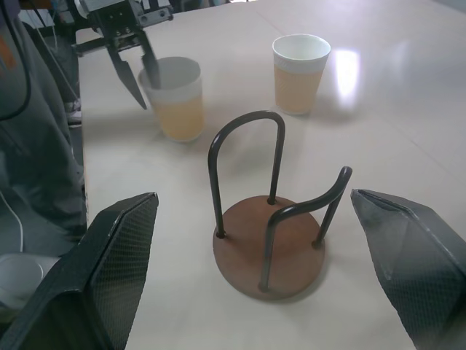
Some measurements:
**Based on the photo, is the paper cup too wide to grip with fingers that open to 27 mm?**
yes

**To land on the paper cup, should the holder at <243, 249> move up or down on screen?**
up

